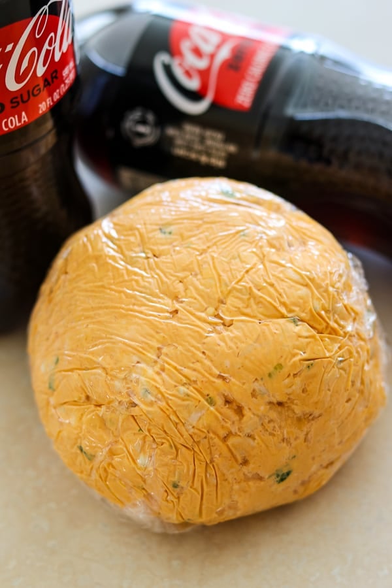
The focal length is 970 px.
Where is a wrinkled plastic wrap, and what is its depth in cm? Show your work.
Location: (204, 353)
Edge pixels: (31, 371), (379, 337)
Apparent size = sqrt((379 - 31)^2 + (371 - 337)^2) = 350 px
True size ≈ 12.0 cm
Distance = focal length * true size / apparent size = 970 * 12.0 / 350 = 33.3 cm
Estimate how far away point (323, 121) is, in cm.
40.5
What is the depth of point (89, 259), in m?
0.35
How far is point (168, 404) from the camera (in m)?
0.32
